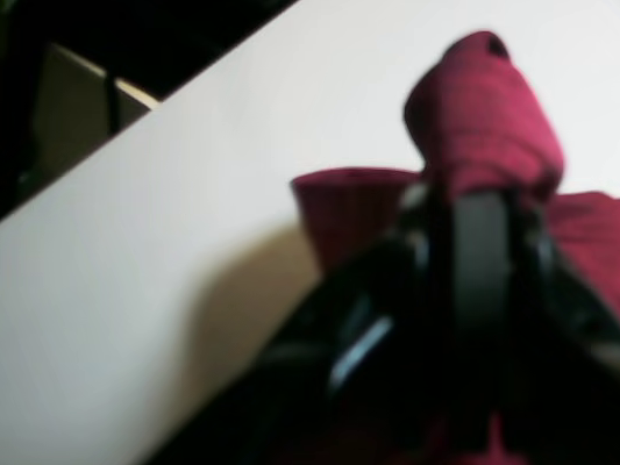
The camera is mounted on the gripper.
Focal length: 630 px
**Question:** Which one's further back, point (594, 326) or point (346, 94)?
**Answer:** Point (346, 94) is more distant.

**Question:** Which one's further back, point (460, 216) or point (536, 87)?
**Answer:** Point (536, 87) is more distant.

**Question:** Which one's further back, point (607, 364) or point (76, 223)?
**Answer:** Point (76, 223) is more distant.

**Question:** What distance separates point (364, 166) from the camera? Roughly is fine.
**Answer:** Point (364, 166) sits about 318 millimetres away.

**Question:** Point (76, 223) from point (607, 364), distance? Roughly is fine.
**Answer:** roughly 264 millimetres

